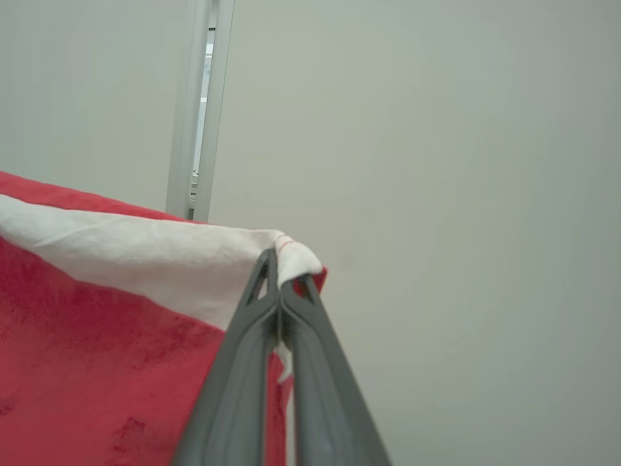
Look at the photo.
Kindly provide the distance between the spot at (414, 171) and the spot at (407, 72).
A: 15.2 cm
B: 23.9 cm
Answer:
A
Quick one: depth of the spot at (414, 171)?
A: 50.7 cm
B: 24.4 cm
Answer:
A
depth from camera for the spot at (490, 169)
A: 100.8 cm
B: 204.2 cm
C: 49.8 cm
D: 413.4 cm
Answer:
C
how far away is the spot at (352, 116) from the camera in this shot
A: 89.1 cm
B: 155.6 cm
C: 51.0 cm
Answer:
C
Is the camera more than 93 cm away from the spot at (407, 72)?
A: Yes
B: No
Answer:
B
From where this photo was taken, how far away is the spot at (417, 399)?
A: 34.0 cm
B: 50.7 cm
Answer:
B
The spot at (463, 437) is less than 70 cm from camera, true?
A: No
B: Yes
Answer:
B
